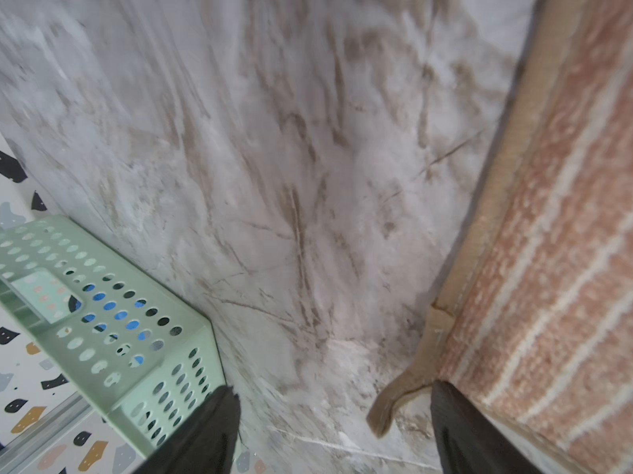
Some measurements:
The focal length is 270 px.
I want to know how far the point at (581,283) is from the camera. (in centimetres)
approx. 6.5 cm
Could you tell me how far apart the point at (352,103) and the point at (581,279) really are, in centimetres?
approx. 7.7 cm
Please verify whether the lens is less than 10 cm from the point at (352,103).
yep
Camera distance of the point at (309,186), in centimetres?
approx. 10.2 cm
